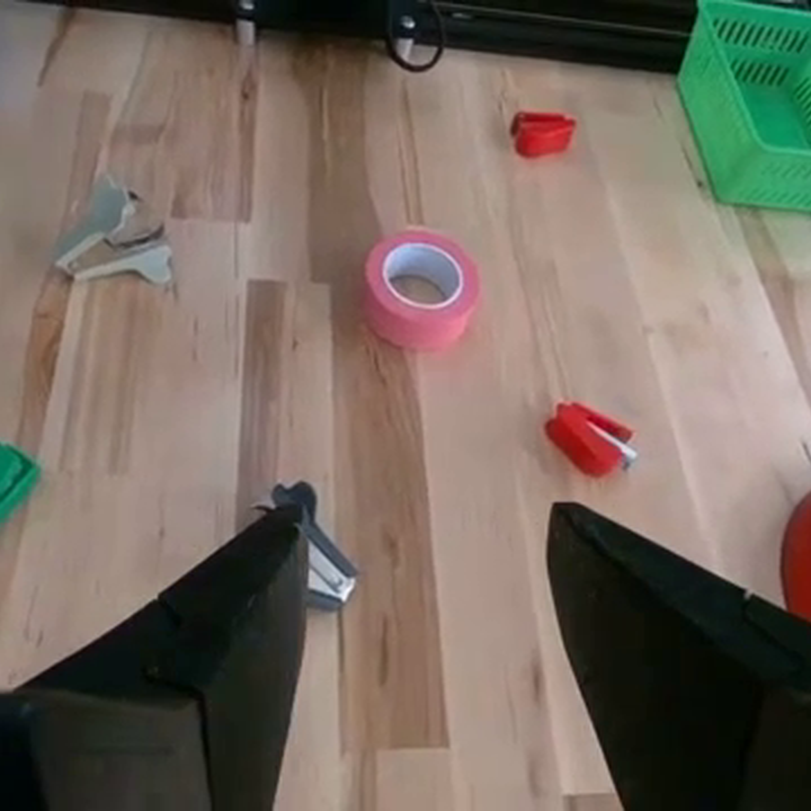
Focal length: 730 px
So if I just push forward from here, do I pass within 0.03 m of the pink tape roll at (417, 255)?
yes
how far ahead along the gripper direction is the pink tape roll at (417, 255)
301 mm in the pointing direction.
